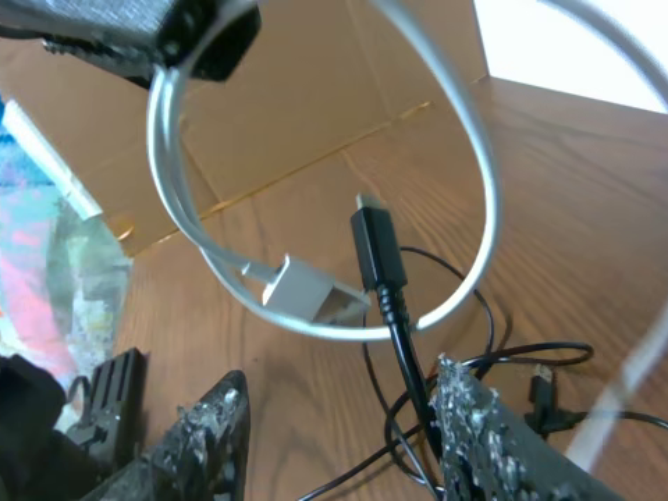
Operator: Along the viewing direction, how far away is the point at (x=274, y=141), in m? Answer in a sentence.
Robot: Measured from the camera, the point at (x=274, y=141) is 0.872 m away.
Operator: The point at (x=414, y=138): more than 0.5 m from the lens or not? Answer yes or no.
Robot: Yes.
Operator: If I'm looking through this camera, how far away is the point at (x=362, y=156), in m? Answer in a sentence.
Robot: The distance from the camera to the point at (x=362, y=156) is 0.833 m.
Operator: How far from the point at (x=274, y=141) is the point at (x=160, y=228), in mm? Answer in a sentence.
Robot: In the real scene, the point at (x=160, y=228) and the point at (x=274, y=141) are separated by 287 mm, point to point.
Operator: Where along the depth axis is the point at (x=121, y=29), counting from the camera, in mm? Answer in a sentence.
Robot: In this image, the depth of the point at (x=121, y=29) is roughly 76 mm.
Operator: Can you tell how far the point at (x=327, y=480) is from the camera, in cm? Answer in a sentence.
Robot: The distance from the camera to the point at (x=327, y=480) is 35.5 cm.
